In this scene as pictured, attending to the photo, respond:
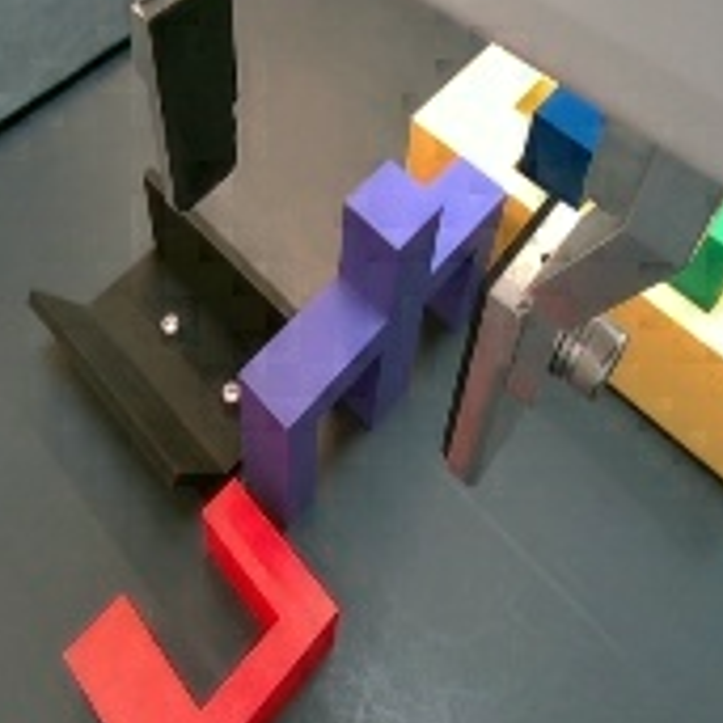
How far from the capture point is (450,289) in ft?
1.23

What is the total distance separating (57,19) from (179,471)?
30.8 cm

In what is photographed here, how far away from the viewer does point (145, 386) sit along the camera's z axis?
0.34 metres

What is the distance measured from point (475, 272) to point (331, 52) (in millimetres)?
213

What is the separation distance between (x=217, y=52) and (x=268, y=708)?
19.0 centimetres

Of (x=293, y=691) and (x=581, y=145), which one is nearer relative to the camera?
(x=293, y=691)

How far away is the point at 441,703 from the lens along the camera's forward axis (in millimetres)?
287

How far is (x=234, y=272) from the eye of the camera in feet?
1.10

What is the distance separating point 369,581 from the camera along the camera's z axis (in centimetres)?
31.1

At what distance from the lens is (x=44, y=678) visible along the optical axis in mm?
272

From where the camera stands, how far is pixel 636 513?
34.2cm

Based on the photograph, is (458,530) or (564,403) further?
(564,403)

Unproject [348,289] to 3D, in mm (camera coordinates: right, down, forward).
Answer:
(-6, -24, 304)

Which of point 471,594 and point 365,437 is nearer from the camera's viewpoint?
point 471,594

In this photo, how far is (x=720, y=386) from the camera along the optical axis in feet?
1.08

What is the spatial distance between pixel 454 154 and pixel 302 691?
230mm

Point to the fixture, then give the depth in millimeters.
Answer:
(162,348), 356 millimeters

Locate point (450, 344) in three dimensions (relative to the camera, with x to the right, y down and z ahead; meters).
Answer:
(0.049, -0.007, 0.383)
